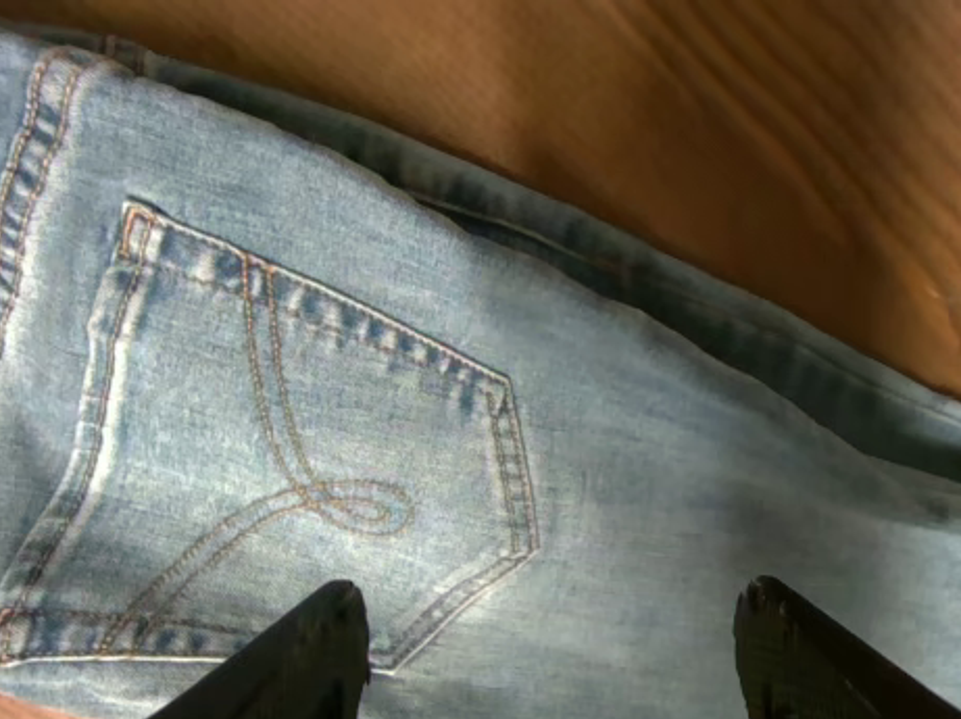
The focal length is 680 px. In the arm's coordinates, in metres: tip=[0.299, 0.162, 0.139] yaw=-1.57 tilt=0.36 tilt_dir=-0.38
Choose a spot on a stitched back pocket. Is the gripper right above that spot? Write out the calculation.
Stitched back pocket: at (301, 451)
Going straight down, the gripper lands at: (498, 432)
Offset right in the picture ≈ -0.060 m
Offset up in the picture ≈ -0.003 m
Picture right, in the arm's axes = (cos(yaw), sin(yaw)) = (cos(-1.57), sin(-1.57)) = (0.001, -1.000)
Picture up, in the arm's axes = (-sin(yaw), cos(yaw)) = (1.000, 0.001)
Move = offset right * picture right + offset up * picture up = -0.060 * (0.001, -1.000) + (-0.003) * (1.000, 0.001) = (-0.003, 0.060) m
New position = tip + move = (0.299, 0.162) + (-0.003, 0.060) = (0.296, 0.222) m
Distance to move = sqrt((-0.003)^2 + 0.060^2) = 0.060 m
Lined up (within 0.02 m)? 0.060 >= 0.02, so no
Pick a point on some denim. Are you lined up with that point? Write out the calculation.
Denim: at (286, 363)
Going straight down, the gripper lands at: (498, 432)
Offset right in the picture ≈ -0.061 m
Offset up in the picture ≈ 0.024 m
Picture right, in the arm's axes = (cos(yaw), sin(yaw)) = (cos(-1.57), sin(-1.57)) = (0.001, -1.000)
Picture up, in the arm's axes = (-sin(yaw), cos(yaw)) = (1.000, 0.001)
Move = offset right * picture right + offset up * picture up = -0.061 * (0.001, -1.000) + 0.024 * (1.000, 0.001) = (0.024, 0.061) m
New position = tip + move = (0.299, 0.162) + (0.024, 0.061) = (0.323, 0.223) m
Distance to move = sqrt(0.024^2 + 0.061^2) = 0.066 m
Lined up (within 0.02 m)? 0.066 >= 0.02, so no
